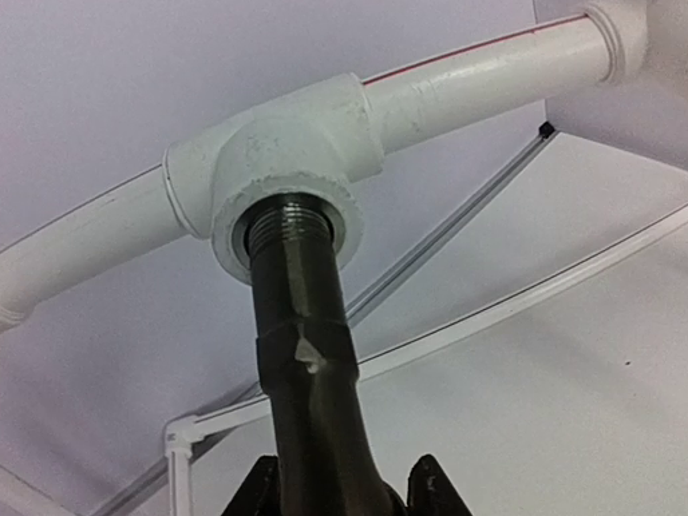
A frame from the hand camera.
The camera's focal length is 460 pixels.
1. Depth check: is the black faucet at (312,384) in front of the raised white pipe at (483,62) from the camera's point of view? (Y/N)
Y.
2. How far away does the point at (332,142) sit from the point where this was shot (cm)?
12 centimeters.
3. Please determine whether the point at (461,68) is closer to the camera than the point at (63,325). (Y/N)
Y.
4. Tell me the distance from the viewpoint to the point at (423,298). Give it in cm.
58 centimeters.
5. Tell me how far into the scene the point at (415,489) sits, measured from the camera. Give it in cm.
8 centimeters.
